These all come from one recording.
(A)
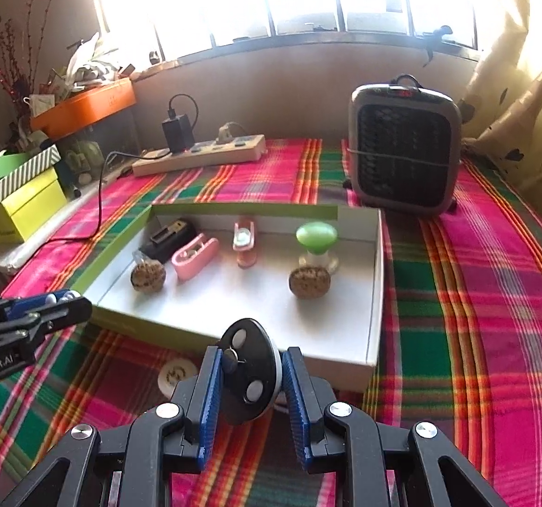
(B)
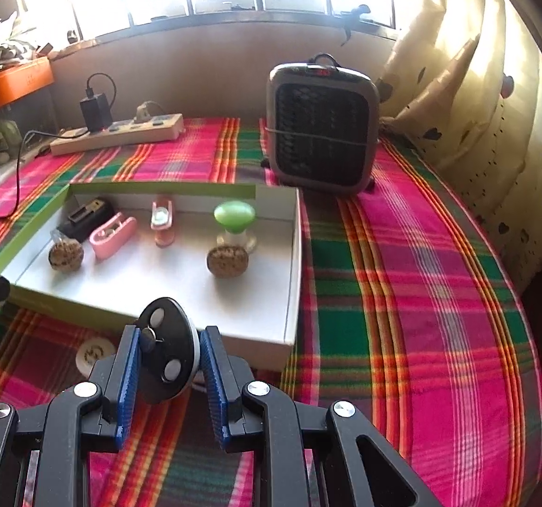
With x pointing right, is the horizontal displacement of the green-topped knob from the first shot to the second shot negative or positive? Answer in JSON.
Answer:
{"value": "negative"}
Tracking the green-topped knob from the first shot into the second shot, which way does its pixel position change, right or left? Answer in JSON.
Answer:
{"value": "left"}
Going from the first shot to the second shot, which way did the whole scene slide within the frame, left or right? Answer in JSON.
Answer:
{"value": "left"}
